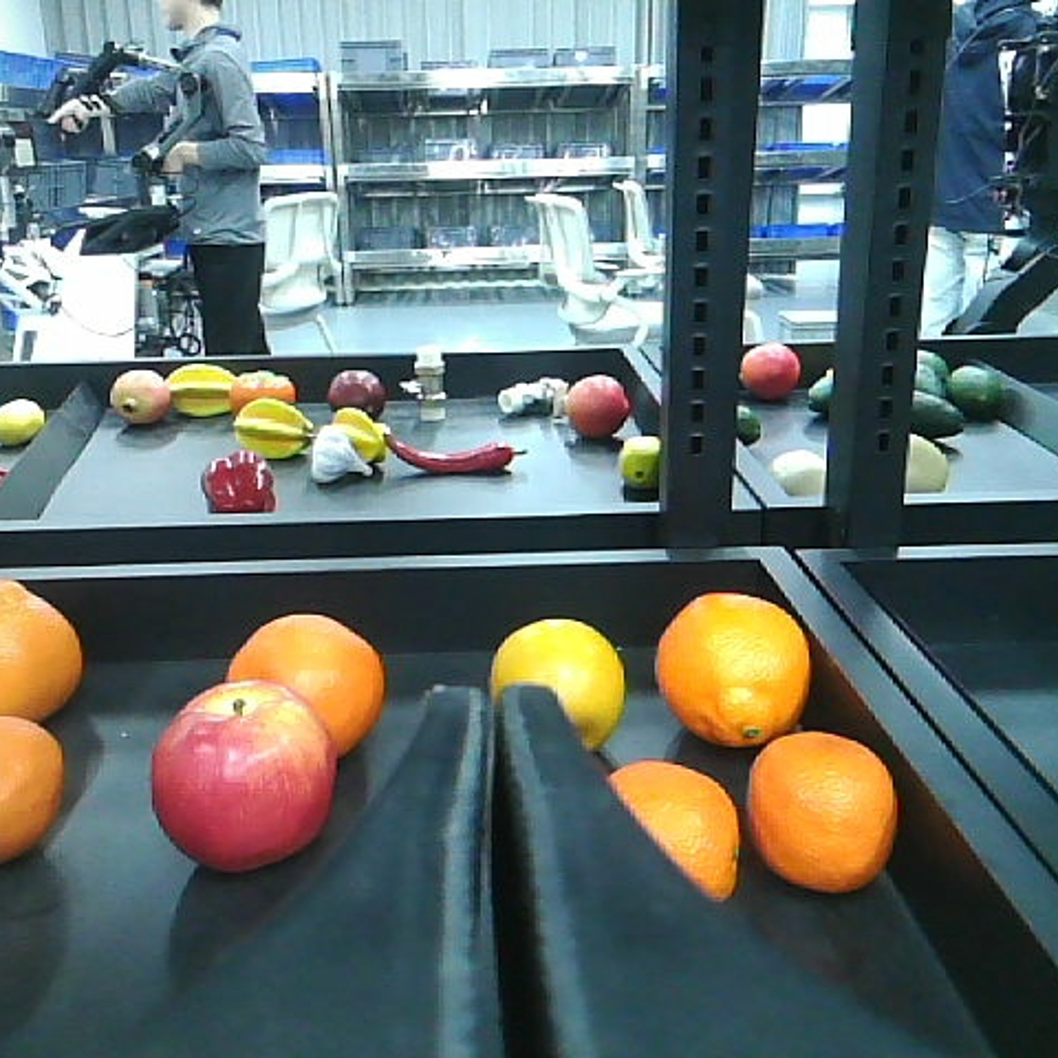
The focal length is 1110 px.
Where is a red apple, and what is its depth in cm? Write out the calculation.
Pixel: (245, 761)
Edge pixels: (244, 682), (244, 869)
Size in pixels = 869 - 682 = 187 px
True size ≈ 9.9 cm
Depth = focal length · true size / size in pixels = 1110 · 9.9 / 187 = 58.8 cm
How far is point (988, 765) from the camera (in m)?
0.568
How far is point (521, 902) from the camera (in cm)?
9.3
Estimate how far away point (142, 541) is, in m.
0.933
